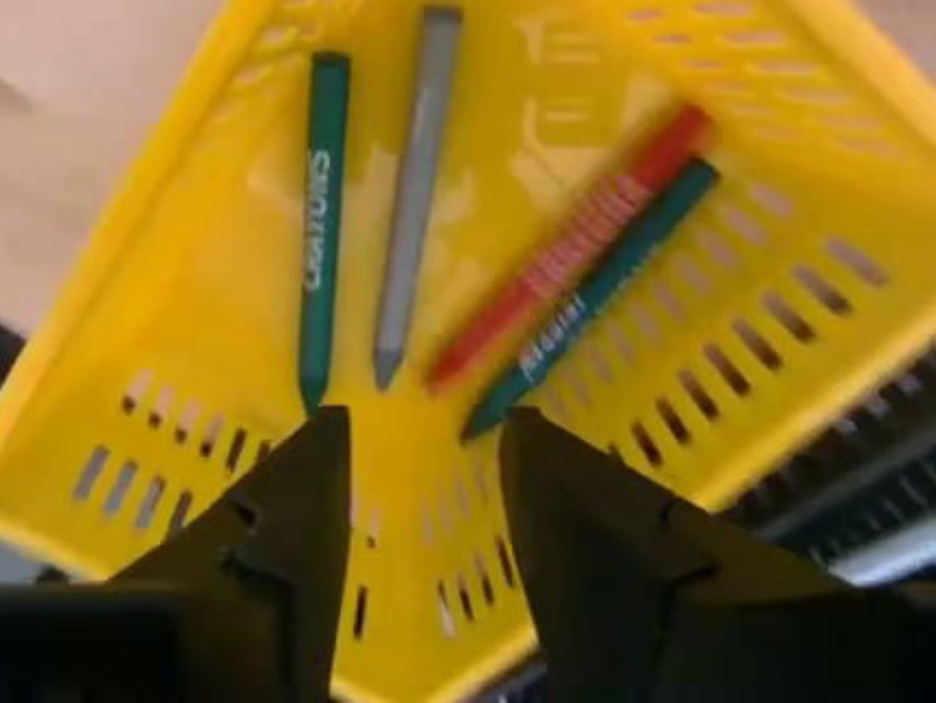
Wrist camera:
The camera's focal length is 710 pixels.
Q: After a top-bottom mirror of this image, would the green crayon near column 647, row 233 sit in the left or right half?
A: right
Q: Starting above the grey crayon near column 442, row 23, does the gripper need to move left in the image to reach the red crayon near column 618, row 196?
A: no
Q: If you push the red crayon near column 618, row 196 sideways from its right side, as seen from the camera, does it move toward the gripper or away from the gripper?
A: toward the gripper
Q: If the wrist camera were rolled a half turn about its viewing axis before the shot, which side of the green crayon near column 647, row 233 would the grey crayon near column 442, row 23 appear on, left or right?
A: right
